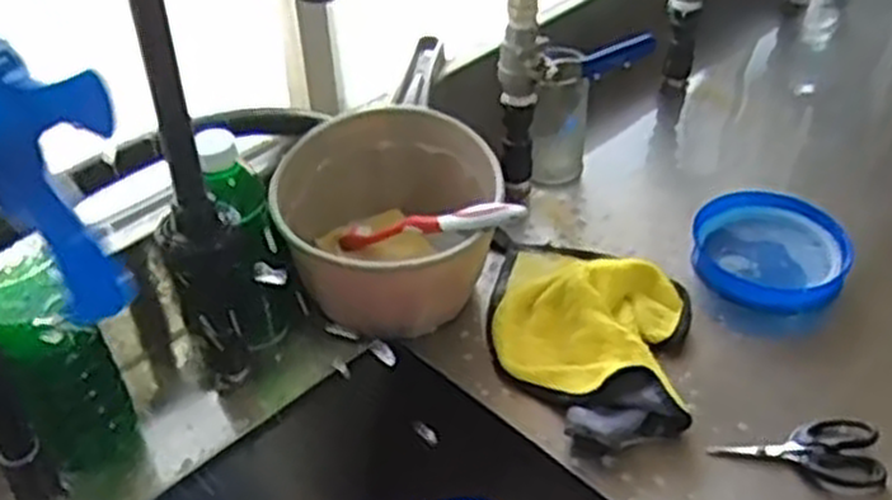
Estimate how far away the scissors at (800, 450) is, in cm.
63.3
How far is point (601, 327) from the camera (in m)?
0.677
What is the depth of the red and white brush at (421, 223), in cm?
68.6
